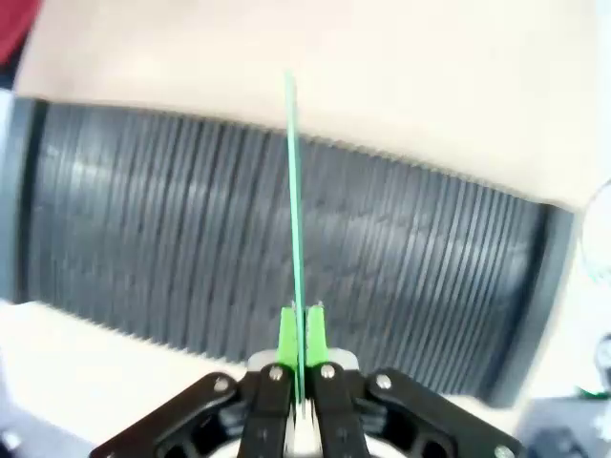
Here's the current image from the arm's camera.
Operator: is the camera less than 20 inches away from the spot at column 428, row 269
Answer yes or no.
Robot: yes
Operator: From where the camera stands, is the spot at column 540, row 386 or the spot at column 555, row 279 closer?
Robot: spot at column 555, row 279
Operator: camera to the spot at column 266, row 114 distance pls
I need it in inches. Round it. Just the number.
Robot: 10
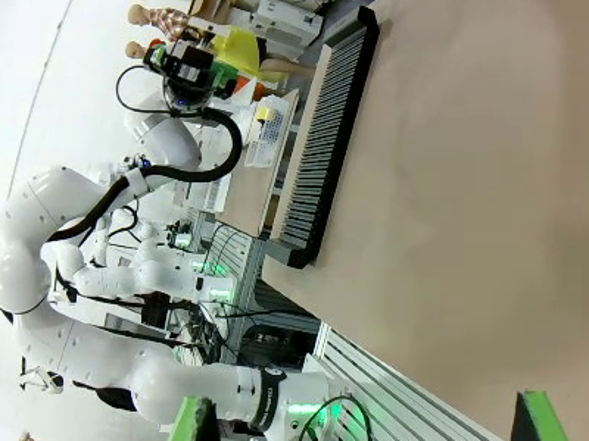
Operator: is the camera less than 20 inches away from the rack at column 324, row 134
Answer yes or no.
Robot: no
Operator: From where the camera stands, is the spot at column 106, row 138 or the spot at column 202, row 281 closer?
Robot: spot at column 202, row 281
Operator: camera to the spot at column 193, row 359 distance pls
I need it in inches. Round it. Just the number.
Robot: 95
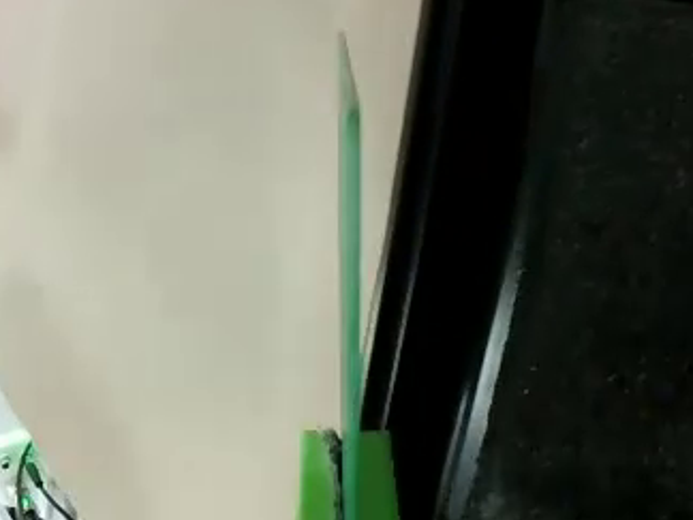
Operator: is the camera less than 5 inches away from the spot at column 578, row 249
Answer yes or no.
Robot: no
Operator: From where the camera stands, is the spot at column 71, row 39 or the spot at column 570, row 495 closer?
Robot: spot at column 570, row 495
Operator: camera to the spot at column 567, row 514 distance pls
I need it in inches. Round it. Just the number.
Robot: 7
